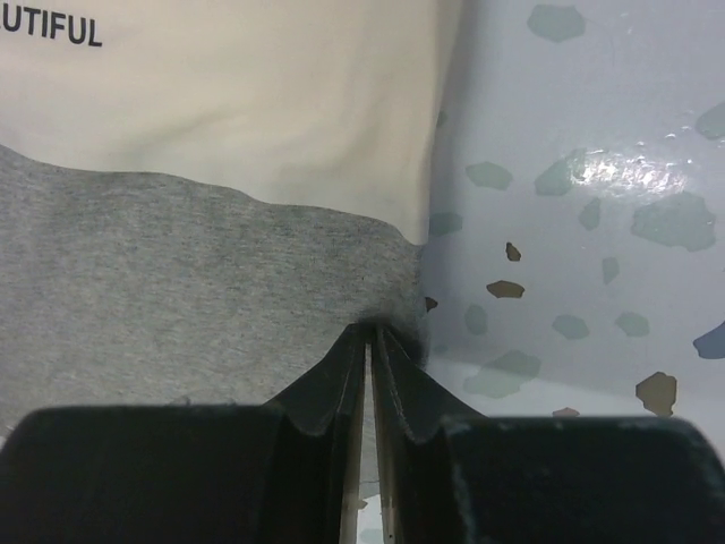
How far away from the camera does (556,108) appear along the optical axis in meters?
0.102

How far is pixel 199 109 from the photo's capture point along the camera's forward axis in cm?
12.2

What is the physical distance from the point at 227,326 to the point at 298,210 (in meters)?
0.061

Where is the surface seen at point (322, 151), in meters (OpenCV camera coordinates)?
(-0.013, -0.034, 0.120)

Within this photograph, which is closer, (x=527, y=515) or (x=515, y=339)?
(x=527, y=515)

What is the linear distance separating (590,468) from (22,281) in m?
0.221

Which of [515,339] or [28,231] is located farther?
[28,231]

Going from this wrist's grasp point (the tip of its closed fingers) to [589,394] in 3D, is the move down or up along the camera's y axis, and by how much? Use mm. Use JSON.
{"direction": "down", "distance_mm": 20}

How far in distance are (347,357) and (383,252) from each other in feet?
0.125

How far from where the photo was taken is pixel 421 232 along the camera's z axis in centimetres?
12.7

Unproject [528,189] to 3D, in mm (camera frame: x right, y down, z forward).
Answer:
(40, -23, 114)

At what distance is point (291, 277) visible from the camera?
14.7 centimetres

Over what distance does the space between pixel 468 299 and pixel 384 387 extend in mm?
54

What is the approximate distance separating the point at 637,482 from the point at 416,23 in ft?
0.329

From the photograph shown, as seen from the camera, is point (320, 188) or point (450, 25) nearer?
point (450, 25)

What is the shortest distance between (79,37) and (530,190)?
0.129 metres

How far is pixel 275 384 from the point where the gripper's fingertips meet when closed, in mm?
53

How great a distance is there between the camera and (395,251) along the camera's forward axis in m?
0.133

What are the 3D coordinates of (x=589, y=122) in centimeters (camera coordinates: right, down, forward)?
(5.0, -3.6, 10.2)

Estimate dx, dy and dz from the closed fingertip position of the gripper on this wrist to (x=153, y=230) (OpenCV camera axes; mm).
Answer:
(-73, -34, 2)

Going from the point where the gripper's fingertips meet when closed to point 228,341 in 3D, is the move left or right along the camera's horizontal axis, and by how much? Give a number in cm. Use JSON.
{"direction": "left", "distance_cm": 5.4}

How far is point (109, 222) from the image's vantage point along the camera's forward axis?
0.508 ft

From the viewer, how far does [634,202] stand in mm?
109

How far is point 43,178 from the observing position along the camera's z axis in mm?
151

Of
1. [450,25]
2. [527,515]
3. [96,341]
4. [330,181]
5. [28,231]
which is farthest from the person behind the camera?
[96,341]

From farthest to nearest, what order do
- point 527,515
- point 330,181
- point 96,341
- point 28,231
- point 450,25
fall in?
point 96,341 → point 28,231 → point 330,181 → point 450,25 → point 527,515

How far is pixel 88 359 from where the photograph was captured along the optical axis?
19.8cm
